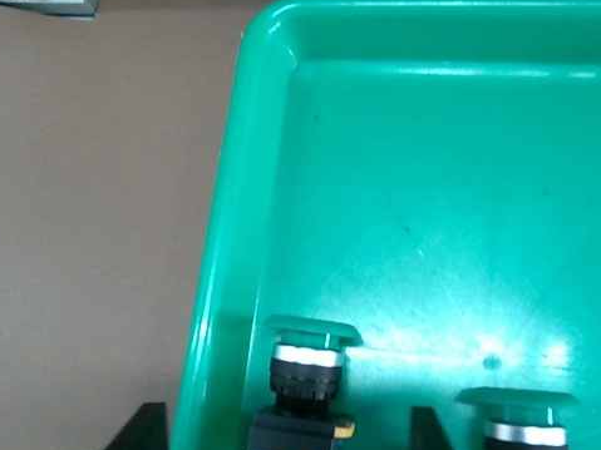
Prompt: What two moves in the plane perpendicular to the gripper's axis would put the TCP in line with the green tray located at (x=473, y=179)?
Response: 0.082 meters right and 0.084 meters up

Prompt: How far must I push the gripper forward so the fingertips line up with the green tray?
Response: about 0.076 meters

